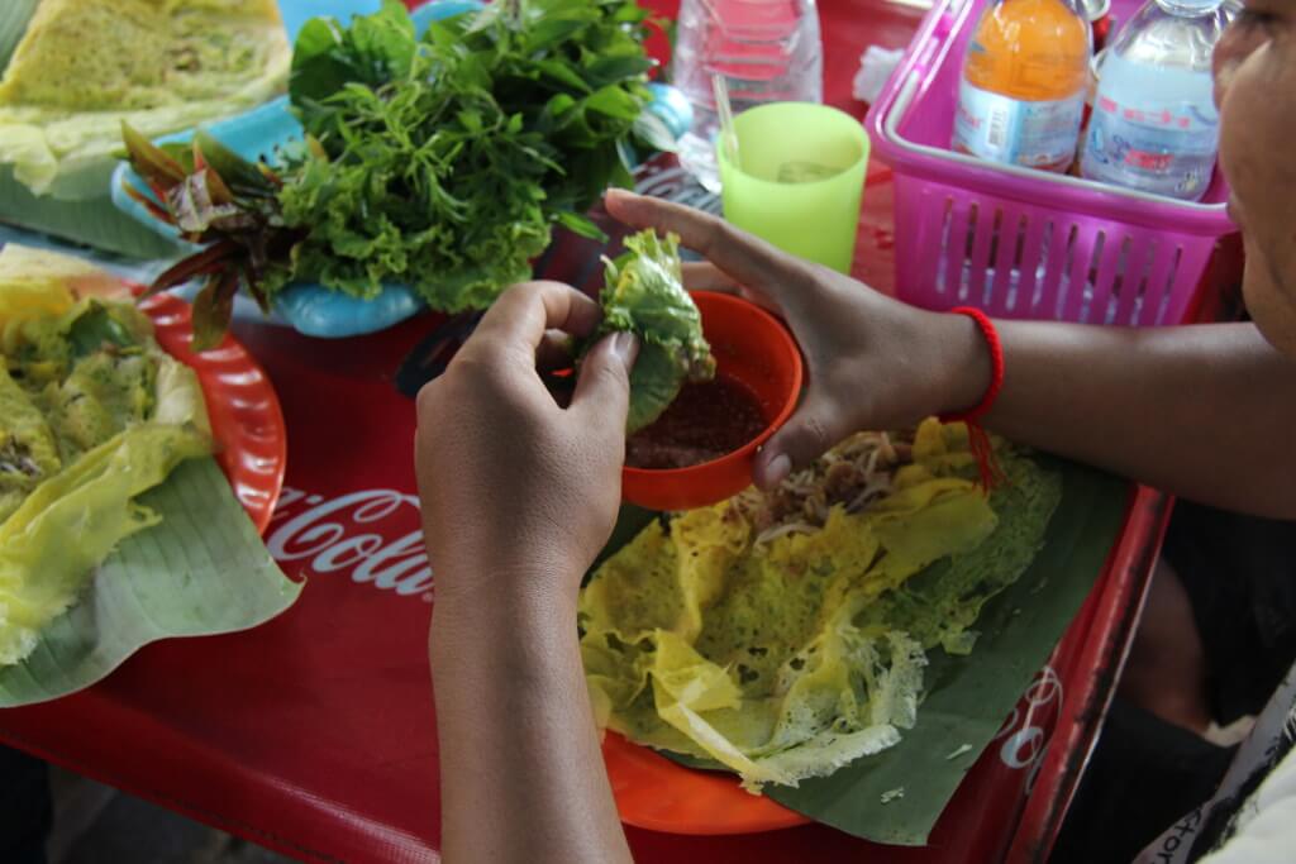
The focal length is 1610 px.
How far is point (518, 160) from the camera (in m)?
0.96
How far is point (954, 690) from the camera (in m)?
0.76
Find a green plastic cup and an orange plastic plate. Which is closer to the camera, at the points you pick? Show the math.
Green plastic cup: pixel (797, 178), depth ≈ 97.8 cm
Orange plastic plate: pixel (686, 797), depth ≈ 71.7 cm
Compare the depths: 71.7 < 97.8
Answer: orange plastic plate
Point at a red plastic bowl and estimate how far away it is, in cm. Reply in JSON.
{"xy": [746, 367], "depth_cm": 83.2}
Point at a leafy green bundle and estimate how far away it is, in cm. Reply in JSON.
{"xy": [656, 324], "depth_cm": 76.6}
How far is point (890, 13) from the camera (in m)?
1.19
